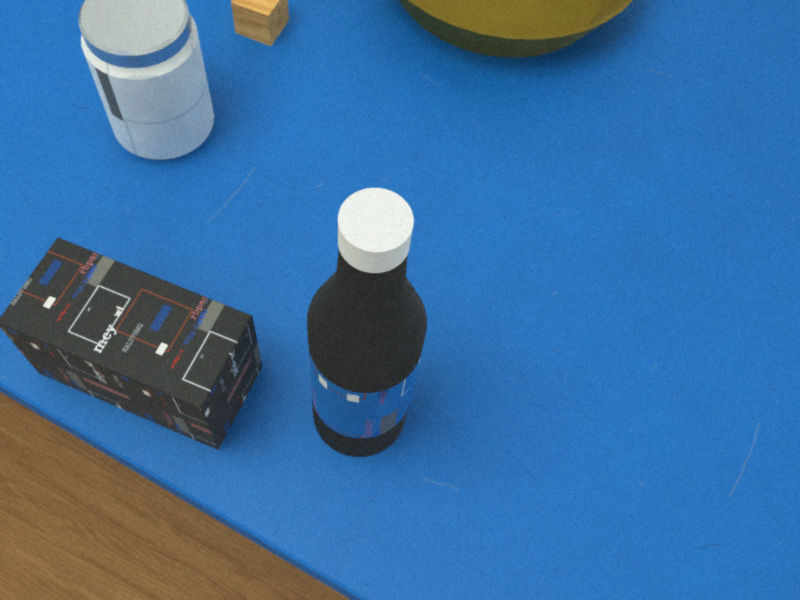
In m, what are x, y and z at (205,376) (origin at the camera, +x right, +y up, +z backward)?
(-0.107, -0.042, -0.453)

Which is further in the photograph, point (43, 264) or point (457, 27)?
point (457, 27)

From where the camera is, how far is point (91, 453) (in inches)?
51.06

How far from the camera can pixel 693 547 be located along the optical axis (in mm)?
508

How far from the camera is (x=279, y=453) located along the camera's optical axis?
51.6 cm

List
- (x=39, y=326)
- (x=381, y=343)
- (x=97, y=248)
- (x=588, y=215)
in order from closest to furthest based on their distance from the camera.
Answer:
(x=381, y=343) → (x=39, y=326) → (x=97, y=248) → (x=588, y=215)

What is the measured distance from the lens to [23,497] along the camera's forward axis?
1259mm

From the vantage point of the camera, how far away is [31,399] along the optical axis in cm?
52.0

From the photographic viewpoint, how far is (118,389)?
18.89 inches

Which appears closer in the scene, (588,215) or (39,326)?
(39,326)

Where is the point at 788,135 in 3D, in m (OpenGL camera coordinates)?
(0.314, 0.133, -0.664)

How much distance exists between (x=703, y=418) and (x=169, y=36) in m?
0.426

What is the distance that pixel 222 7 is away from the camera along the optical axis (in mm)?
682

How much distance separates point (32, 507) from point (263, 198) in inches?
35.01

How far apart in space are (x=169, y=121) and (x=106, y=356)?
0.193 meters

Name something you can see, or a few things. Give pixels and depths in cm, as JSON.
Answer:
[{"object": "box", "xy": [135, 341], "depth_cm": 46.0}, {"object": "jar", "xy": [148, 74], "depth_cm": 52.7}]

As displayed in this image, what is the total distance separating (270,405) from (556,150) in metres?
0.297

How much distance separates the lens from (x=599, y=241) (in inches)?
23.80
